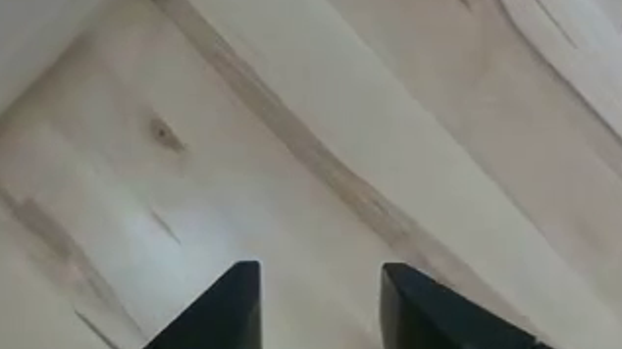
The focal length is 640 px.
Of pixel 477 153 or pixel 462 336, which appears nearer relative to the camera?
pixel 462 336

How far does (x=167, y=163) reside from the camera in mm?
279

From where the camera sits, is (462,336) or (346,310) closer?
(462,336)

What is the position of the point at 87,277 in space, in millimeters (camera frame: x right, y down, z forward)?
(-100, 46, 279)

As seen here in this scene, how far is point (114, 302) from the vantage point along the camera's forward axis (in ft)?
0.919

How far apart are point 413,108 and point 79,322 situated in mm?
177

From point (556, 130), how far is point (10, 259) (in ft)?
0.824

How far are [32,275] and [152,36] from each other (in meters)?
0.119

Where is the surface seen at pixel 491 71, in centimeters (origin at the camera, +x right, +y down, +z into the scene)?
(8.0, -4.6, 29.0)

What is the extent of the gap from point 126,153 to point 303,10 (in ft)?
0.328

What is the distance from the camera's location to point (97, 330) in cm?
28.0

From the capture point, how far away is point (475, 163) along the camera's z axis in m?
0.291

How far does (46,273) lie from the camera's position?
27.7cm

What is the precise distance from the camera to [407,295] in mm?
93

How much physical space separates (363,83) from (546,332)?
0.142 m

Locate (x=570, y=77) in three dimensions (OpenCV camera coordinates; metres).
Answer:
(0.116, -0.044, 0.293)

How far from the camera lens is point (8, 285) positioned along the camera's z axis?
0.276 m

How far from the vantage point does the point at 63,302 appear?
27.8 centimetres

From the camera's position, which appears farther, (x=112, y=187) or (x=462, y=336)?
(x=112, y=187)

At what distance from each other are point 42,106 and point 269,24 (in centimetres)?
10.6

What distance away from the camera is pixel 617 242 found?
11.75 inches
